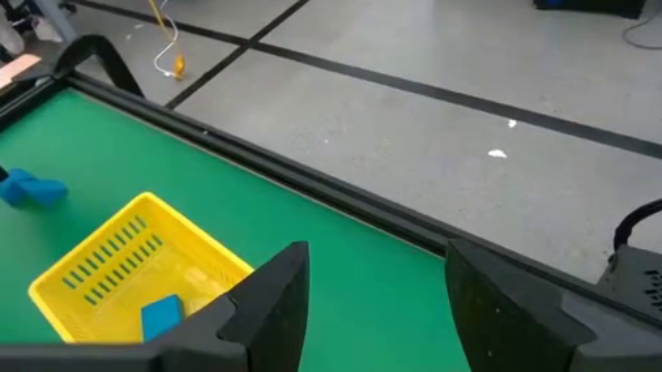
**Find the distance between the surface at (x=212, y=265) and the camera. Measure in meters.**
0.34 m

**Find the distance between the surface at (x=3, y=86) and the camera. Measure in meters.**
0.61 m

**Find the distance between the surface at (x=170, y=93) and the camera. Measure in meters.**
2.11 m

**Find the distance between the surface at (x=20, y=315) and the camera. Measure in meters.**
0.37 m

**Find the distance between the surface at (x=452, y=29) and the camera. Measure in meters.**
2.04 m

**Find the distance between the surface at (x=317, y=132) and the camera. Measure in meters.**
1.71 m

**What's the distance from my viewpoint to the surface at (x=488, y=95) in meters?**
1.68 m

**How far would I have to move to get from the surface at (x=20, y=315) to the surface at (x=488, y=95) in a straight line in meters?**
1.66 m

